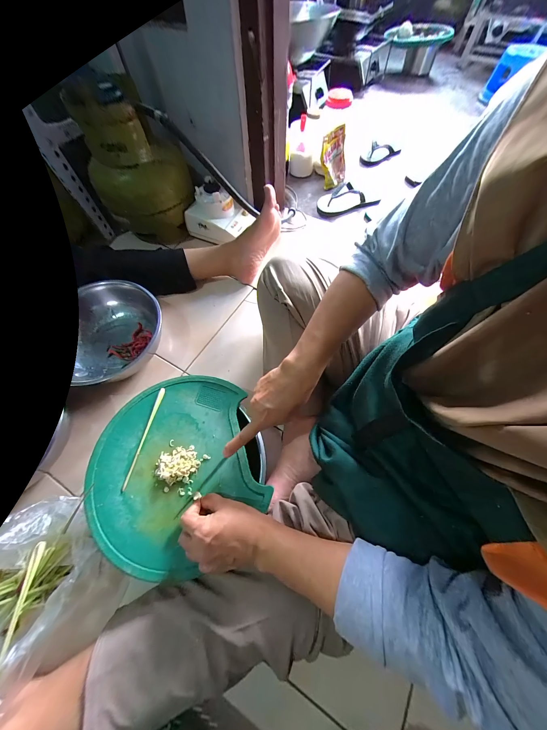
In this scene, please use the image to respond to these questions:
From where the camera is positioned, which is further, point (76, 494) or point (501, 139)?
point (76, 494)

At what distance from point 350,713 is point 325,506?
0.281 m

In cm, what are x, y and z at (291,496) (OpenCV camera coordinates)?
(2.8, 20.3, 35.5)

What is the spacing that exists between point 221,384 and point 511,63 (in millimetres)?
1785

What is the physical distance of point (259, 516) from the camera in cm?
30.0

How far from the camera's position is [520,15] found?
108.6 centimetres

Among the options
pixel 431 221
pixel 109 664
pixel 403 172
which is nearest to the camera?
pixel 431 221

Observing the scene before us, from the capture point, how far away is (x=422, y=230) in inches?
8.94

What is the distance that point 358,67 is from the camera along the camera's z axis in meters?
1.067

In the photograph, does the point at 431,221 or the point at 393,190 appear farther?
the point at 393,190

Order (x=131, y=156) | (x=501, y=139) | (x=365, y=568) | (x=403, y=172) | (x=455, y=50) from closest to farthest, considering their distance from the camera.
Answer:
(x=501, y=139) < (x=365, y=568) < (x=131, y=156) < (x=403, y=172) < (x=455, y=50)

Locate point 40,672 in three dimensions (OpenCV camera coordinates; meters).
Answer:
(-0.310, 0.408, 0.306)

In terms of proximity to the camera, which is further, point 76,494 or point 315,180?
point 315,180

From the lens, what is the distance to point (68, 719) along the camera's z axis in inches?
10.19

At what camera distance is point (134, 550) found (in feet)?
1.066

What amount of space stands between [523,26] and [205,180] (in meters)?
1.744

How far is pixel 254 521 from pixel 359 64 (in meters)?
1.811

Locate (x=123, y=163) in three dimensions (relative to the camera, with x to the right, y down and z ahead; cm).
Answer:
(-36.3, -48.7, 55.7)

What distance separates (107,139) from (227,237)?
1.025 ft

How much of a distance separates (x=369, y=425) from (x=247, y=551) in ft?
0.737

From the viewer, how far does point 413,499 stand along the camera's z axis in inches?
11.31

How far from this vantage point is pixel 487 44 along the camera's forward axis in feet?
3.748

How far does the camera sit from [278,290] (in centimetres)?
41.0
